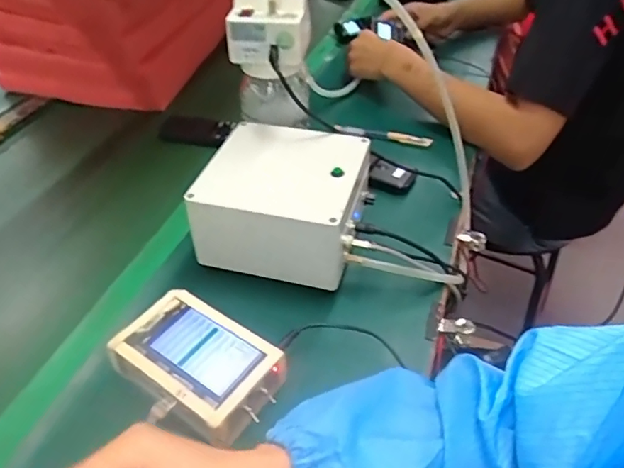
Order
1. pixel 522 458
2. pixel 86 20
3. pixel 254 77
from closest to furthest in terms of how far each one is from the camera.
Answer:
pixel 522 458
pixel 254 77
pixel 86 20

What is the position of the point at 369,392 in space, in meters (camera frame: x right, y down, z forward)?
(0.045, 0.126, 0.418)

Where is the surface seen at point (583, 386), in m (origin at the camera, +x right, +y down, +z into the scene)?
(0.176, 0.099, 0.341)

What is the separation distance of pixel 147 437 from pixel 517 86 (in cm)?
70.2

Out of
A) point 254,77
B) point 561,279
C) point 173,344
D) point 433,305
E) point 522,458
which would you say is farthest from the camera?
point 561,279

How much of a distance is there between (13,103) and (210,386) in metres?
0.711

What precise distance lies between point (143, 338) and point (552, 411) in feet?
1.099

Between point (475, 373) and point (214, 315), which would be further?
point (214, 315)

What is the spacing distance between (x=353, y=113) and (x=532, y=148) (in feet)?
0.889

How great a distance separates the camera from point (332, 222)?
49.0 centimetres

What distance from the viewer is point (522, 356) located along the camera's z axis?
0.392 meters

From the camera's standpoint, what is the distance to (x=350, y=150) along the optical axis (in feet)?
1.881

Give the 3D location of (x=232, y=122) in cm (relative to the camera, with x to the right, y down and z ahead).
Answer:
(-12.1, -17.1, 80.5)

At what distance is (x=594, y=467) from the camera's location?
317 millimetres

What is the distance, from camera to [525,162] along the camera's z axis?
2.565 ft

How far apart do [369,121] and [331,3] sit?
1.833 feet

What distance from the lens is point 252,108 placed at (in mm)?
643

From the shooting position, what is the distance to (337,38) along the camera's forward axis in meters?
1.084

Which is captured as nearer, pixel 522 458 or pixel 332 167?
pixel 522 458

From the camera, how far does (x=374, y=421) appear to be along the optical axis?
1.255ft

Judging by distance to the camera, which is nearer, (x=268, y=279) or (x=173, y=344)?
(x=173, y=344)

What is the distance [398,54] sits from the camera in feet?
2.729

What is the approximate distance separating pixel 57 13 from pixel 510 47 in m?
0.969
